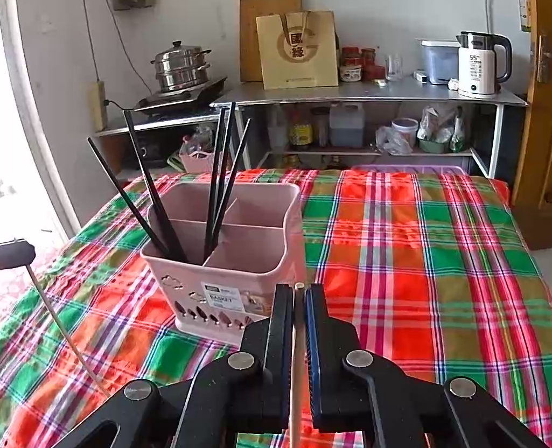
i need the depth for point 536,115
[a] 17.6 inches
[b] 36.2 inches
b

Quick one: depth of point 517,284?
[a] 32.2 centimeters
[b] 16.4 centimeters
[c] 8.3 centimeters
a

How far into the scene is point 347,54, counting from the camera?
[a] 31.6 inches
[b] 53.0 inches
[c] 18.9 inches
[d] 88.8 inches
b

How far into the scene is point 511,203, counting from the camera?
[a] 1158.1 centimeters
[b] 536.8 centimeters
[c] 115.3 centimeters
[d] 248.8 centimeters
c

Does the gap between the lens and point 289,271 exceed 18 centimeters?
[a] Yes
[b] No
a

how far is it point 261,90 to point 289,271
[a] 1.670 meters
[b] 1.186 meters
b

